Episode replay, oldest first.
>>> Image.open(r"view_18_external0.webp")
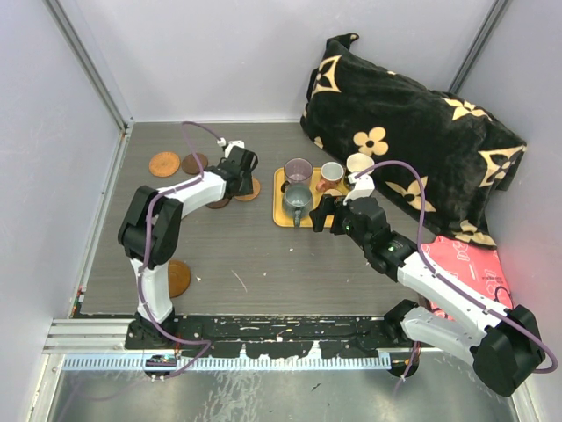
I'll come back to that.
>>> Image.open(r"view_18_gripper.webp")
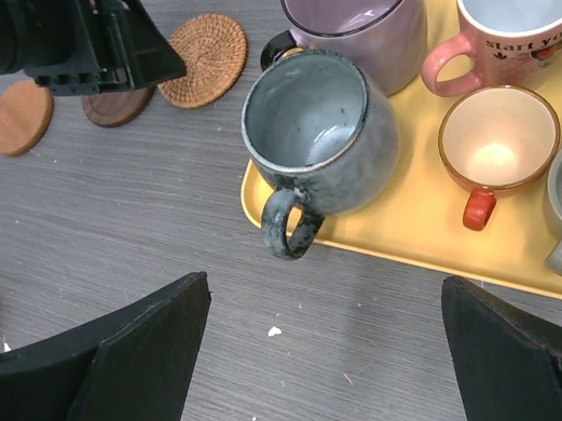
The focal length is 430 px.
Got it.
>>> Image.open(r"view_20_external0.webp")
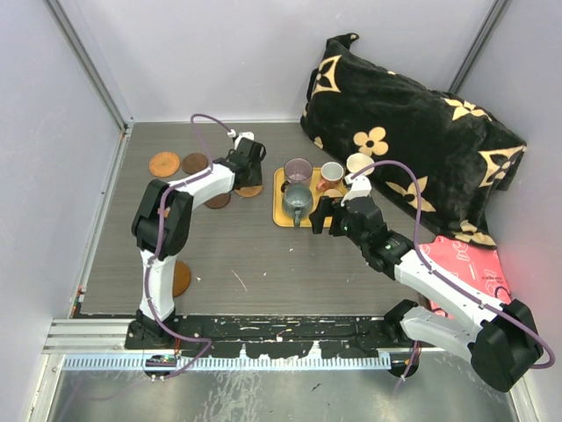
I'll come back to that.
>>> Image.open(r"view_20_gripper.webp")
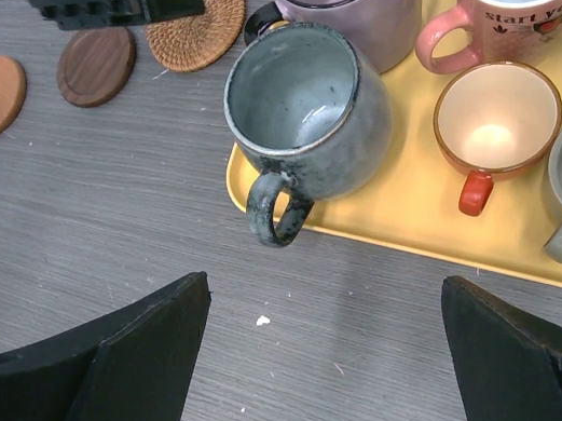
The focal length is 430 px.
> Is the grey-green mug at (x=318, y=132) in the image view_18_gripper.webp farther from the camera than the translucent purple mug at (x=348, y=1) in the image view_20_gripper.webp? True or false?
True
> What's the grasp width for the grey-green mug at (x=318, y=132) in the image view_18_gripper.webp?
3.5 in
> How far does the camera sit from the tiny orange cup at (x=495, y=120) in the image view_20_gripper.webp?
10.4 in
